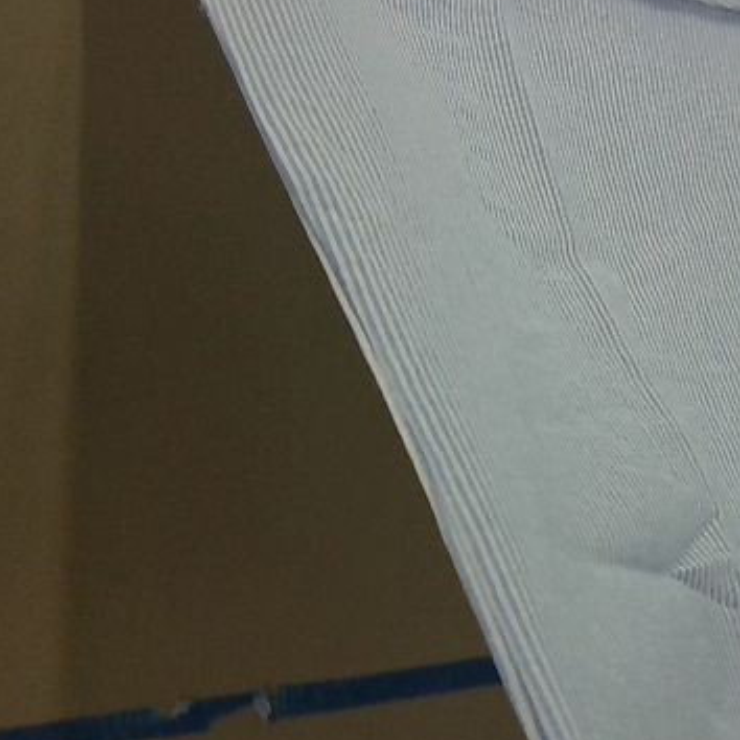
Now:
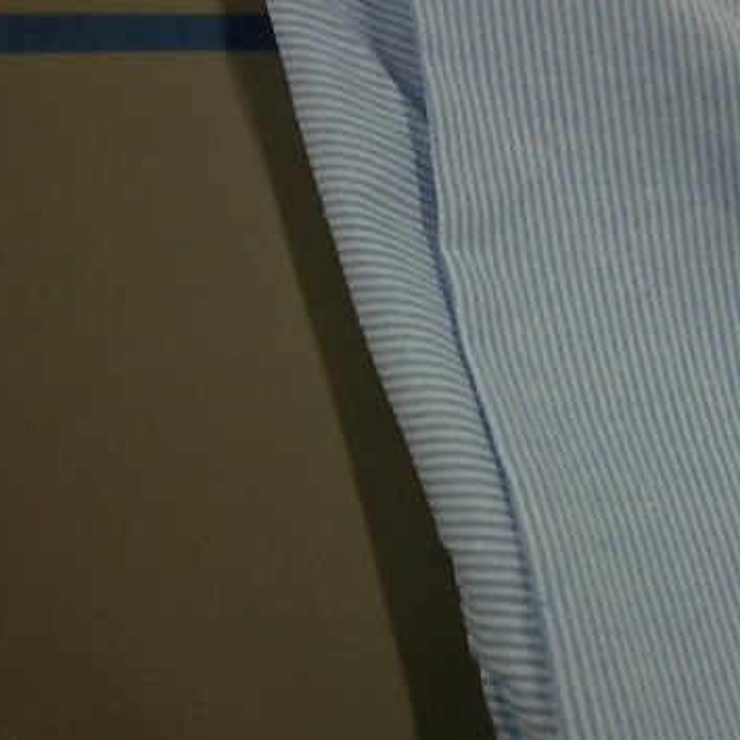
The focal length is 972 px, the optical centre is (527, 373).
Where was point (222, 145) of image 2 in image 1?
out of view
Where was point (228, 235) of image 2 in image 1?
out of view
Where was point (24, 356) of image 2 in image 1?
out of view
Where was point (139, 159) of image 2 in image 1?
out of view
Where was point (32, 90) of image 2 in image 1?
out of view
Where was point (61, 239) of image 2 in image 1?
out of view
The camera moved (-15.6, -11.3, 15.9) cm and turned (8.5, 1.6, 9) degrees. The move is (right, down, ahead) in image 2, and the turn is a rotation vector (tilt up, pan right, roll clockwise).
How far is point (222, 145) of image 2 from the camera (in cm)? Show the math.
In image 1: out of view, so can't triangulate
Depth by eye ≈ 20.7 cm
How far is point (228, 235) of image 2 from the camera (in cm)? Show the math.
In image 1: out of view, so can't triangulate
Depth by eye ≈ 20.1 cm
